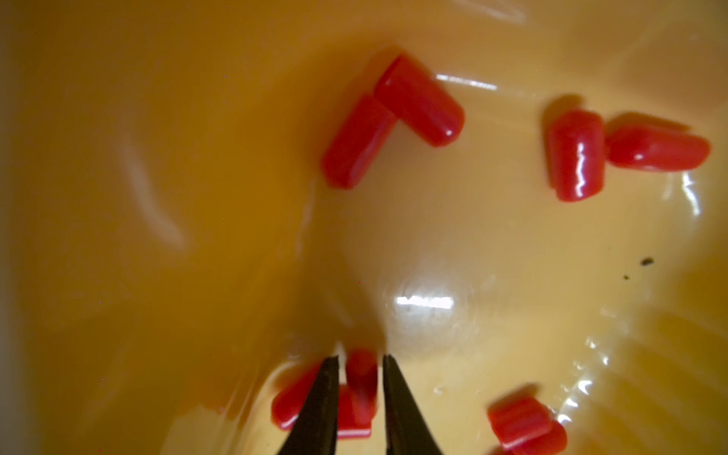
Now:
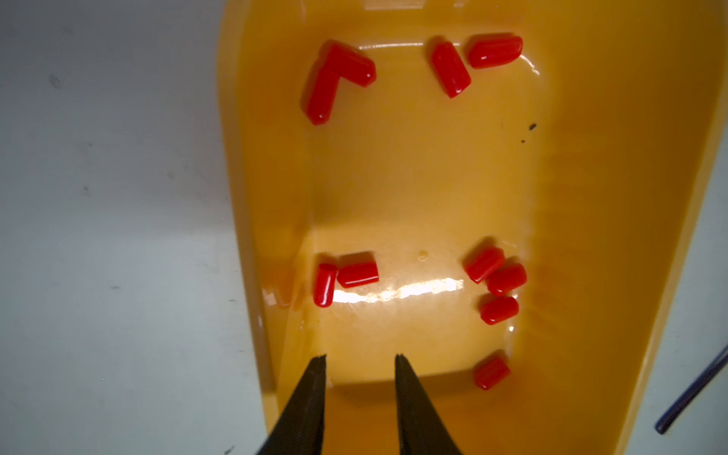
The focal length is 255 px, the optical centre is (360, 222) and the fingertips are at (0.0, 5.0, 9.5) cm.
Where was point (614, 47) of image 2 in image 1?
out of view
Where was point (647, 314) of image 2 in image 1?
out of view
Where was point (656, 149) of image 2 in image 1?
out of view
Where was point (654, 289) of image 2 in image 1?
out of view
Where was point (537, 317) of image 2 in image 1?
out of view
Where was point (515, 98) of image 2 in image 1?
[642, 219]
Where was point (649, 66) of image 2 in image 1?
out of view
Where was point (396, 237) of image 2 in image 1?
[409, 361]
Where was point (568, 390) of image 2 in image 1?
out of view
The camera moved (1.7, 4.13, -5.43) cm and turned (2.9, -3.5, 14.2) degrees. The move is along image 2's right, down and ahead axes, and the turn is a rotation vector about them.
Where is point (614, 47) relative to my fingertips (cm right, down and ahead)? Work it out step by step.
Same point in image 1: out of view, so can't triangulate
Depth: about 10.9 cm
Right of the camera: about 10.9 cm
Down from the camera: about -7.0 cm
From the fingertips = (right, down, depth) - fingertips = (10.9, -7.0, 10.9) - (0.0, 5.0, 9.5) = (10.9, -12.0, 1.4) cm
Would the fingertips close on that exact spot? no
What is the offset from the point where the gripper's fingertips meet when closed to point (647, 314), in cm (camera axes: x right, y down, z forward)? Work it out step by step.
Same point in image 1: out of view, so can't triangulate
Depth: about 11.0 cm
Right of the camera: about 12.5 cm
Down from the camera: about 3.7 cm
From the fingertips = (right, down, depth) - fingertips = (12.5, 3.7, 11.0) - (0.0, 5.0, 9.5) = (12.5, -1.3, 1.5) cm
Would the fingertips close on that exact spot? no
